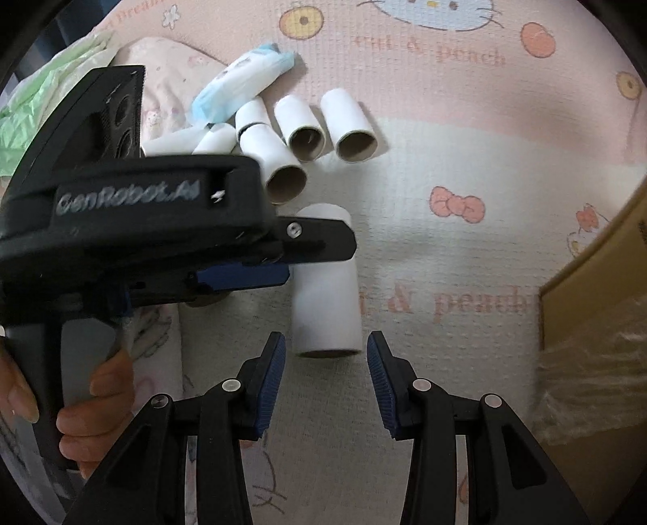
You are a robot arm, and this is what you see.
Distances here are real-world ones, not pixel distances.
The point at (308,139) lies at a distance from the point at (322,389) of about 22.0 centimetres.
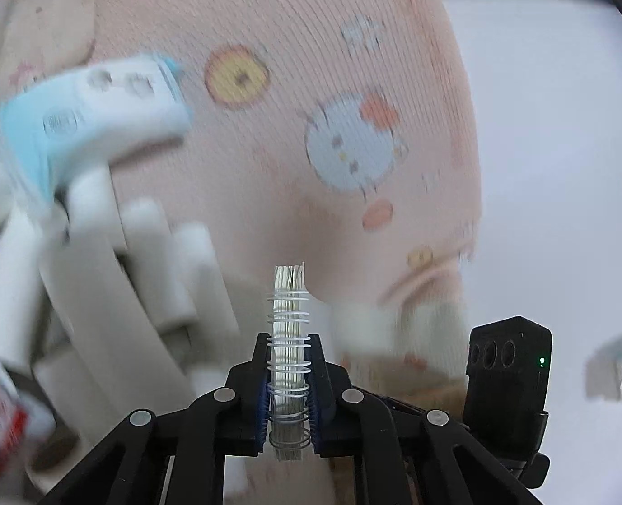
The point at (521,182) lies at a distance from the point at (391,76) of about 61.1 centimetres.
